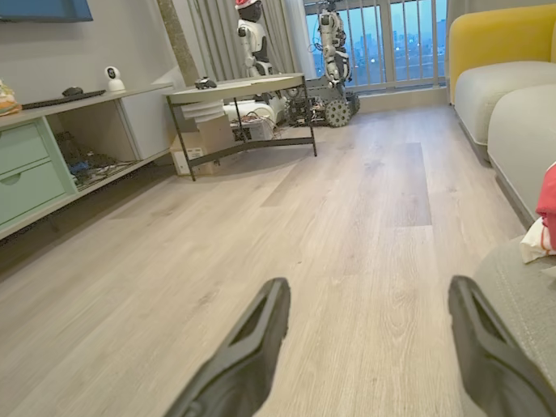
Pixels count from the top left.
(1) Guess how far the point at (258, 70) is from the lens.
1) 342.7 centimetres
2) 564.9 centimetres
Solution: 1
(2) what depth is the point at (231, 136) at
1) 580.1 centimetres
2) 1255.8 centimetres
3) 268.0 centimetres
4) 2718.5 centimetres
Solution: 3
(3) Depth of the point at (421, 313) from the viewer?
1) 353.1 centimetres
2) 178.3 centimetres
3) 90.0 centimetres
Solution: 3
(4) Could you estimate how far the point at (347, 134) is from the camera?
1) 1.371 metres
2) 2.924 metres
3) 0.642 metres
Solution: 2
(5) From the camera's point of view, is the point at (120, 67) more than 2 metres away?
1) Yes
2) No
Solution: 1
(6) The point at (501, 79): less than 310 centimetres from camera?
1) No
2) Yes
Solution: 2
